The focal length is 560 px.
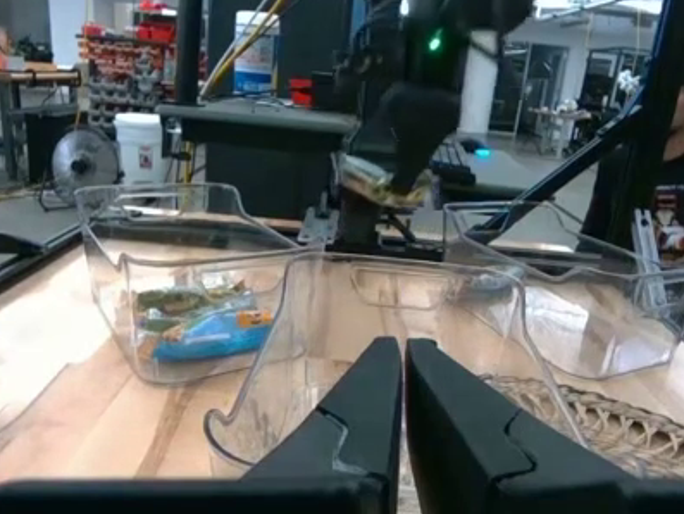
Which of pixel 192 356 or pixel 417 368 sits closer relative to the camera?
pixel 417 368

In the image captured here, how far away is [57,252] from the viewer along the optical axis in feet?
2.244

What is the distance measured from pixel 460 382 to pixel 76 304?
1.859 ft

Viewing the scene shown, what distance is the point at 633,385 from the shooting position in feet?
1.778

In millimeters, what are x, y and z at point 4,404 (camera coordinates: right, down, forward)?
(-247, 108, 407)

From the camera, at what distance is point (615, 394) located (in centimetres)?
52.5

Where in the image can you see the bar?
(381, 188)

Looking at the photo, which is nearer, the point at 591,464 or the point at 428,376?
the point at 591,464

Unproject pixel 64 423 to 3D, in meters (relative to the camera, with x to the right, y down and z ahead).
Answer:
(-0.196, 0.118, 0.393)

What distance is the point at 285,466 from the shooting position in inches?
2.36

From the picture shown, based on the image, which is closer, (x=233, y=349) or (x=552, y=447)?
(x=552, y=447)

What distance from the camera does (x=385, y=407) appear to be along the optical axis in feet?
0.245

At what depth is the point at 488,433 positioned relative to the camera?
0.220 ft

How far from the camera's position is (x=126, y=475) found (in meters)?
0.350

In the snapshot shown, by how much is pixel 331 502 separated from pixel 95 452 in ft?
1.271

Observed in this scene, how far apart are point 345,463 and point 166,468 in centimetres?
34.0

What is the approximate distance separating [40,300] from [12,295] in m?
0.031

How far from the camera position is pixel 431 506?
0.268ft
